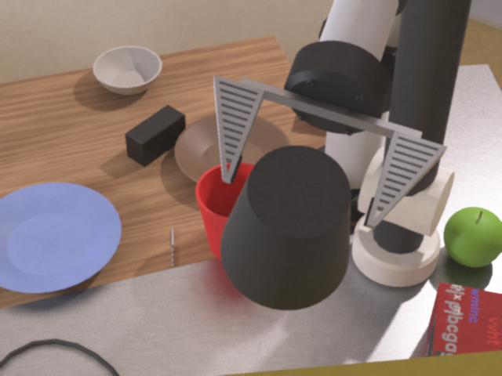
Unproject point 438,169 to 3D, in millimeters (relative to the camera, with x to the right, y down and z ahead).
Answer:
(191, -19, 899)

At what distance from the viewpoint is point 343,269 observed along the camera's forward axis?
57.3cm

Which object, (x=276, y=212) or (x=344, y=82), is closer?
(x=276, y=212)

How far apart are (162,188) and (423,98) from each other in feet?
1.286

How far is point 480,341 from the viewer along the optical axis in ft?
2.713

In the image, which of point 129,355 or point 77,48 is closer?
point 129,355

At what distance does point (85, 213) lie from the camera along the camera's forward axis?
1024 millimetres

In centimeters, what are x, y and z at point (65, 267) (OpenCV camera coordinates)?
(-20.4, 8.7, 97.3)

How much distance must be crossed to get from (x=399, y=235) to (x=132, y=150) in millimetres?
354

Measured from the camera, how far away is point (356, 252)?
97.1cm

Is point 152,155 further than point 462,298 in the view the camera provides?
Yes

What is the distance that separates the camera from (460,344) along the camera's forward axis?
32.45 inches

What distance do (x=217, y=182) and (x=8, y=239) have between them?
247 millimetres

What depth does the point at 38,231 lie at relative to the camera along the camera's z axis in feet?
3.313

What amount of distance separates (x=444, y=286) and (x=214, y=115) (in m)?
0.397

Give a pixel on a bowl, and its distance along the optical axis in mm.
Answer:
[127,69], 1223 mm

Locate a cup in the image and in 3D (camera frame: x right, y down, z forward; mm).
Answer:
[289,229], at (22, 24, 505)

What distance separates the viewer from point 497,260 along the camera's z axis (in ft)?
3.257

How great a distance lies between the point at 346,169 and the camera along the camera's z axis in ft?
3.284
